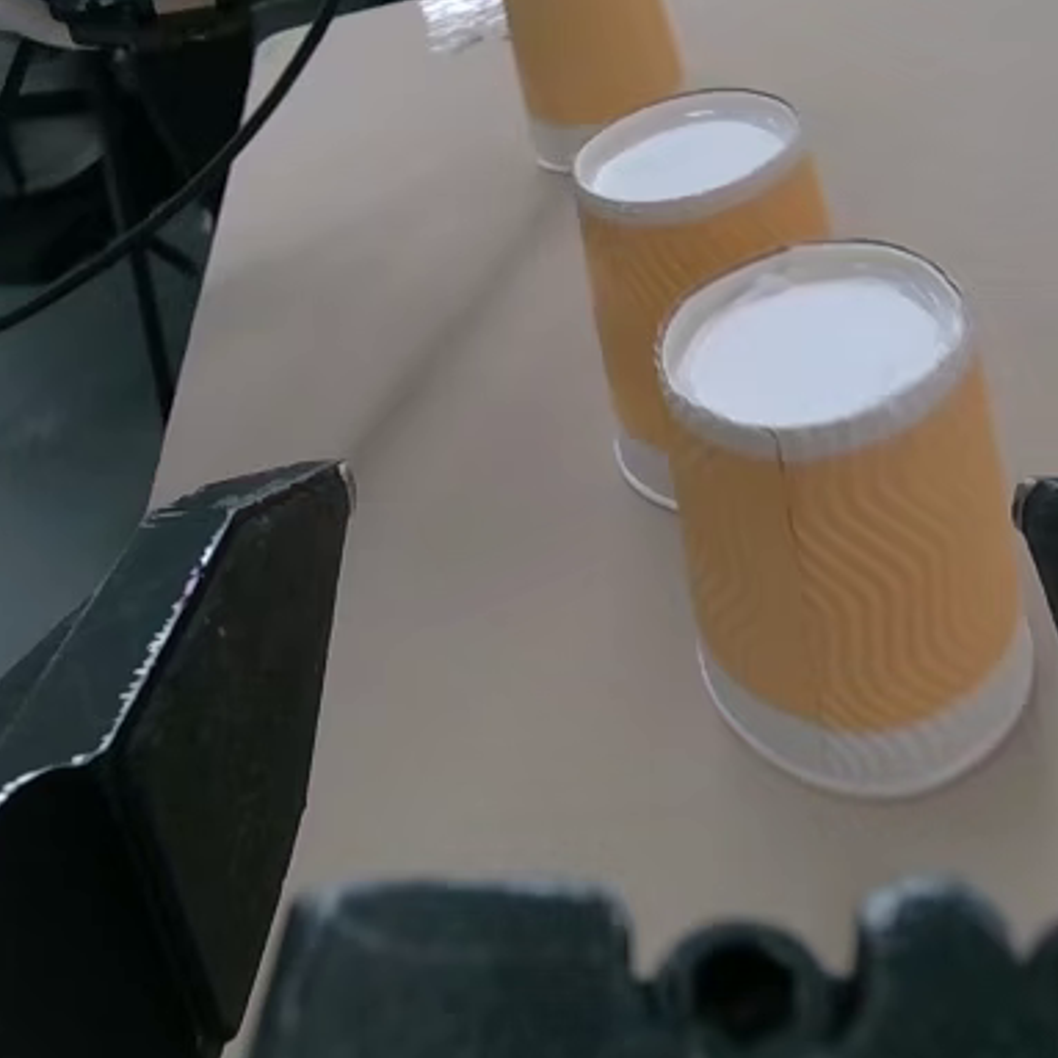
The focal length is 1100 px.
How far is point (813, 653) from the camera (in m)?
0.191
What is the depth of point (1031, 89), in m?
0.409
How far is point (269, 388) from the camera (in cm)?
36.9
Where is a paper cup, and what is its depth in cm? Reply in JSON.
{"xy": [835, 454], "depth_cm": 16.6}
